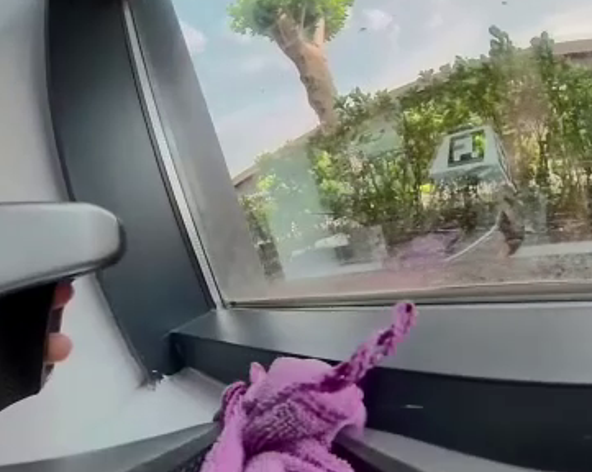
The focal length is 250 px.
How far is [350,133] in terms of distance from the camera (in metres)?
0.206

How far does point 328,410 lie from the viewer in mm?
72

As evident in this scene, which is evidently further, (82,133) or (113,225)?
(82,133)

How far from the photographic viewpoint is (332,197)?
0.215 m

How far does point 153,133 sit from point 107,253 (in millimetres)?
285

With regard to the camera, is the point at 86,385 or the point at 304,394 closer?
the point at 304,394

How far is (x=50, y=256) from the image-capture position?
6.1 cm

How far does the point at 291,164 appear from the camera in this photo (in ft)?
0.795

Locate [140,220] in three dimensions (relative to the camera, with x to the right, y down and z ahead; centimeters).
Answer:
(-18.4, -2.5, 26.9)

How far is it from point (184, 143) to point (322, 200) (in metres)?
0.233

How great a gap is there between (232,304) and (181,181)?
0.593ft

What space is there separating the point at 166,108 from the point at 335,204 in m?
0.285

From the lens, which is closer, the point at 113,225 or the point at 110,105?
the point at 113,225

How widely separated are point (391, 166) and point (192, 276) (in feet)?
0.847

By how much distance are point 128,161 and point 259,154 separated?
0.532ft

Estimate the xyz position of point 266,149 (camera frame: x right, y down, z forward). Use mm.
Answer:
(-30, -91, 262)

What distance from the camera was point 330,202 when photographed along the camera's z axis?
217 mm

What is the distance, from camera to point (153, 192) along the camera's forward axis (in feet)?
0.938

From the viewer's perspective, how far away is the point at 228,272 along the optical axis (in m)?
0.312

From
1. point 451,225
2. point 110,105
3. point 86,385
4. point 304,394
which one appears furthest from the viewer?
point 110,105

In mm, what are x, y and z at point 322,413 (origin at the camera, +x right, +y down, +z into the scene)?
(10, 60, 71)

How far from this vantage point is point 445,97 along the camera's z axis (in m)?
0.160

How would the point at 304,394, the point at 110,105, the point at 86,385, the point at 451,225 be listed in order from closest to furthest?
the point at 304,394
the point at 451,225
the point at 86,385
the point at 110,105
